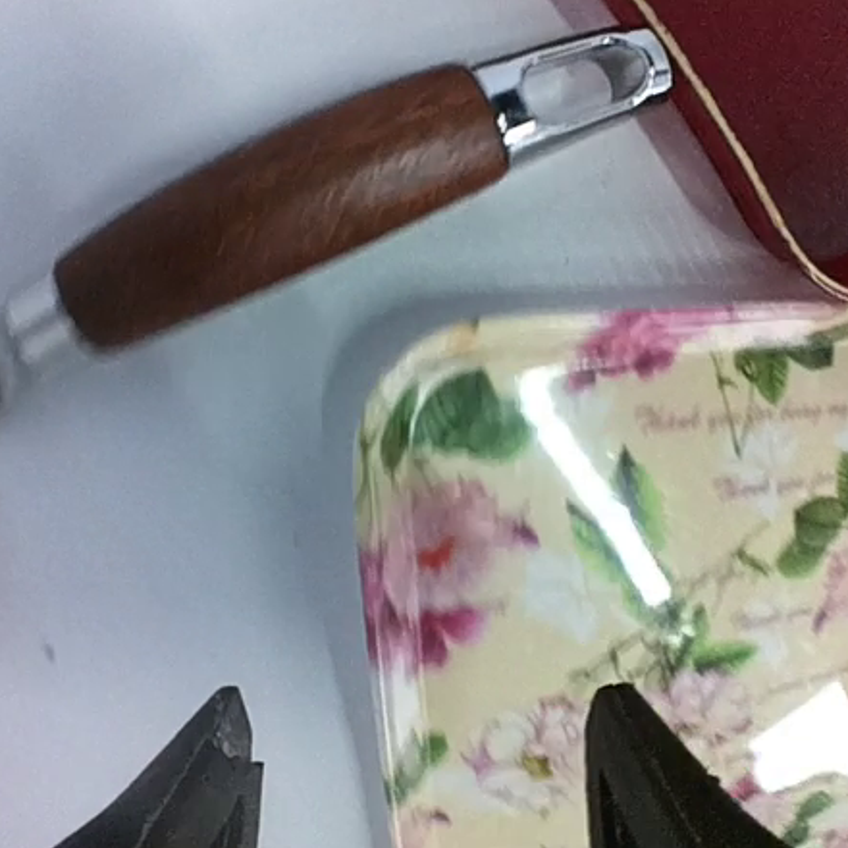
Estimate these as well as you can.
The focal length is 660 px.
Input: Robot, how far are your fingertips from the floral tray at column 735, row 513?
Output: I'd put it at 8.4 cm.
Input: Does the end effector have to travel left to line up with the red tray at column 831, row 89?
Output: no
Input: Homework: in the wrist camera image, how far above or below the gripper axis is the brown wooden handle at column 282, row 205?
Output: Jog 7.0 cm up.
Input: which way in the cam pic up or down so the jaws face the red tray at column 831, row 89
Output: Up, toward the red tray at column 831, row 89.
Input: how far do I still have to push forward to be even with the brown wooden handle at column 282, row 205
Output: Still 3.8 cm.
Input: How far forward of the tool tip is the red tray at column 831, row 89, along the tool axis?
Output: Something like 8.2 cm.
